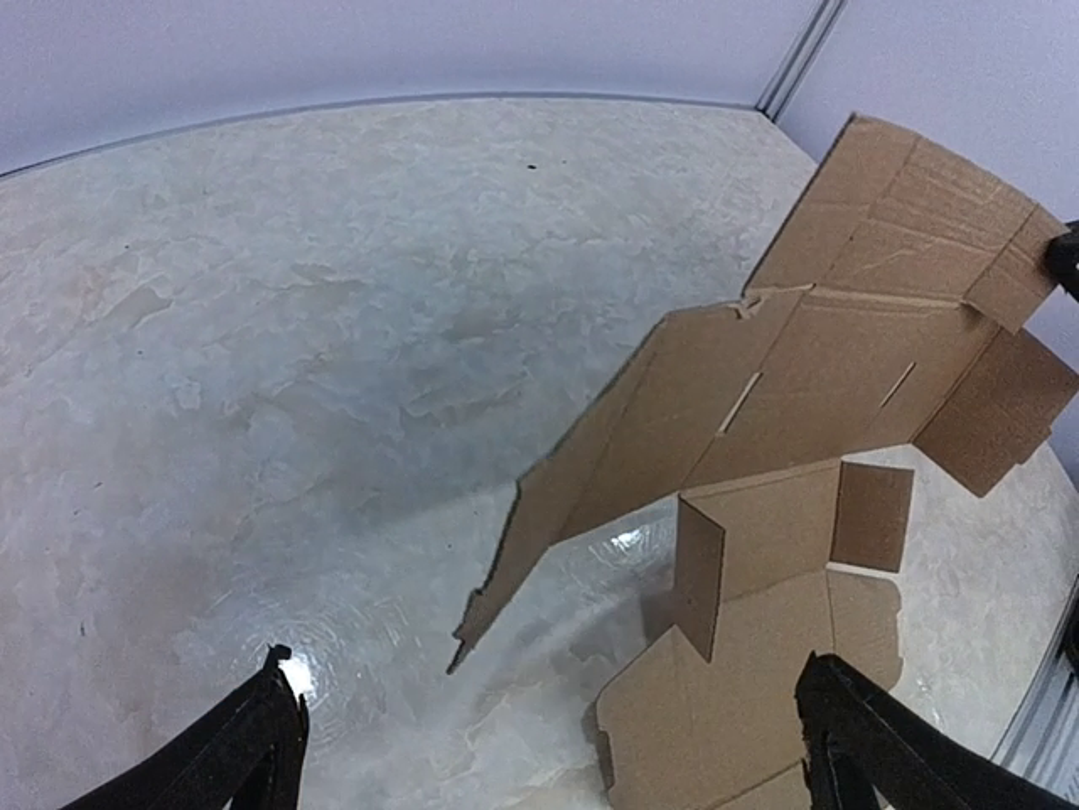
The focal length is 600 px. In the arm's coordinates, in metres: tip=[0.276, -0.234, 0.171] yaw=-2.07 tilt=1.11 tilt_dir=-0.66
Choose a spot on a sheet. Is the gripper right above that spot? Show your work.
Sheet: at (793, 424)
Going straight down, the gripper lands at: (430, 748)
Gap right in the image ~ 0.115 m
Gap up in the image ~ 0.108 m
Image right, in the arm's axes = (cos(yaw), sin(yaw)) = (cos(-2.07), sin(-2.07)) = (-0.479, -0.878)
Image up, in the arm's axes = (-sin(yaw), cos(yaw)) = (0.878, -0.479)
Move = gap right * image right + gap up * image up = 0.115 * (-0.479, -0.878) + 0.108 * (0.878, -0.479) = (0.040, -0.153) m
New position = tip + move = (0.276, -0.234) + (0.040, -0.153) = (0.316, -0.387) m
Distance to move = sqrt(0.040**2 + (-0.153)**2) = 0.158 m
Lined up (within 0.02 m)? 0.158 >= 0.02, so no
